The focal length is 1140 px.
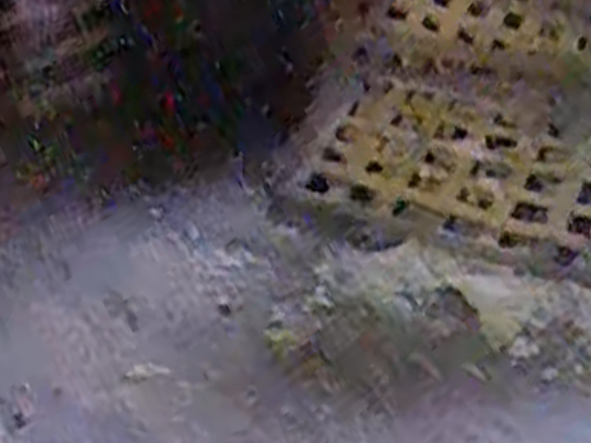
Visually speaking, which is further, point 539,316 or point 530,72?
point 530,72

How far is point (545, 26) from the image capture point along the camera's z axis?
1881 mm

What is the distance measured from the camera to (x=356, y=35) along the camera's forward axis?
6.081 feet

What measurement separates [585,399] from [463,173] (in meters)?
0.493

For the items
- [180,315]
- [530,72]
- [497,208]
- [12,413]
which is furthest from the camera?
[530,72]

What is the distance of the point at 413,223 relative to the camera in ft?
5.637

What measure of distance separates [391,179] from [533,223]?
0.756ft

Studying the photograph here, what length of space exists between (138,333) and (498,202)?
1.911ft

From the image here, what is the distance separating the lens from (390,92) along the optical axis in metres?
1.858

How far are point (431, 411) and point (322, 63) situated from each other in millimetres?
692

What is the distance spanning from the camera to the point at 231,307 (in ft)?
5.059

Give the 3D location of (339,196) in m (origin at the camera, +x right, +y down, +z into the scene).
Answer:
(0.068, -0.039, 1.743)

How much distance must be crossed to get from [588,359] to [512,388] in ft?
0.342

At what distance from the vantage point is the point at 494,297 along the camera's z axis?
157.4 cm

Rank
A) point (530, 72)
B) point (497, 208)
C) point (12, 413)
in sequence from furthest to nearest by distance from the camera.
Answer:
point (530, 72) > point (497, 208) > point (12, 413)

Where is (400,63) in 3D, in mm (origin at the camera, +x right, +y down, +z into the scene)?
(175, -262, 1881)

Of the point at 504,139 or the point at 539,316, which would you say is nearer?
the point at 539,316

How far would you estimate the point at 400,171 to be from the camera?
176.5 centimetres

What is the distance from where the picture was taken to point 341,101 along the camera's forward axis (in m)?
1.850

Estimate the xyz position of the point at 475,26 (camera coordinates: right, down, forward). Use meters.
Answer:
(0.296, -0.320, 1.858)

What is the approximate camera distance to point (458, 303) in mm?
1587

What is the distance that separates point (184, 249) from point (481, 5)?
65.8cm

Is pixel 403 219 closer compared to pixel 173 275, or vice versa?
pixel 173 275
